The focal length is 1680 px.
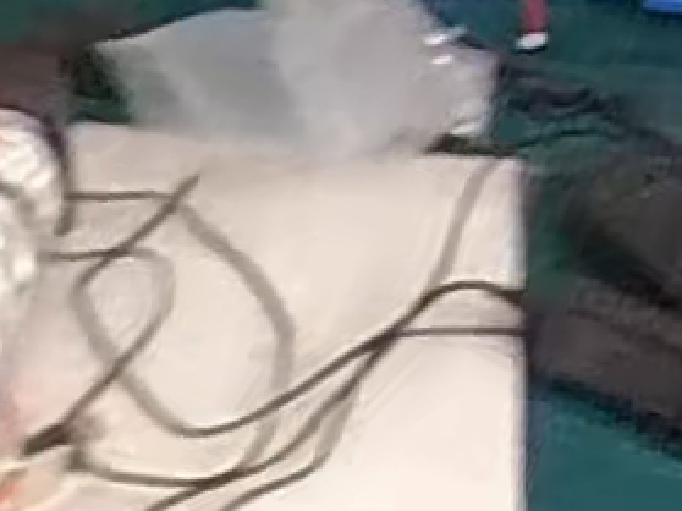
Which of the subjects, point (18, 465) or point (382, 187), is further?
point (382, 187)

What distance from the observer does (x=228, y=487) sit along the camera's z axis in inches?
35.96

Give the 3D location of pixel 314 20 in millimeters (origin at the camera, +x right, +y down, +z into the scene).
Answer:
(-18, -155, 1106)

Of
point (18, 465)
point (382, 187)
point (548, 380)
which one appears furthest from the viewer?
point (382, 187)

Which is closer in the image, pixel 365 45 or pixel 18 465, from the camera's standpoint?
pixel 18 465

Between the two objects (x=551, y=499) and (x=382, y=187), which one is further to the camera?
(x=382, y=187)

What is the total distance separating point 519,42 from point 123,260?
13.27 inches

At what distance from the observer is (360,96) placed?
1.093 meters

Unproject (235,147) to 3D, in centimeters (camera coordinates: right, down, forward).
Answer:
(-6.7, -6.8, 106.6)

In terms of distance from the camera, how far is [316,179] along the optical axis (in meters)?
1.070

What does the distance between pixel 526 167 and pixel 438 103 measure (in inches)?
2.81

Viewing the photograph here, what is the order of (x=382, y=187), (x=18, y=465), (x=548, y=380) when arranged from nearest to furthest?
1. (x=18, y=465)
2. (x=548, y=380)
3. (x=382, y=187)

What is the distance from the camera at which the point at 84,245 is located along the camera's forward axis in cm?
101.9

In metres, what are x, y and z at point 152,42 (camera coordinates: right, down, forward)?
(-0.119, -0.134, 1.057)

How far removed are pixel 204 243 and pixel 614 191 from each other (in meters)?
0.256

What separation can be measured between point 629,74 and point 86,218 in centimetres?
38.5

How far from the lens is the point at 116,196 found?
1041 mm

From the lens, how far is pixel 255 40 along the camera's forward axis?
108.9 centimetres

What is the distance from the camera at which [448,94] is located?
1105 millimetres

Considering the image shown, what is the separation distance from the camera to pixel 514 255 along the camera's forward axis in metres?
1.071

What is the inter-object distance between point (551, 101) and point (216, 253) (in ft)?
0.834

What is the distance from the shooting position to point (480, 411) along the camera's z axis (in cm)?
98.7

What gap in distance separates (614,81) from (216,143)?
27.9 centimetres
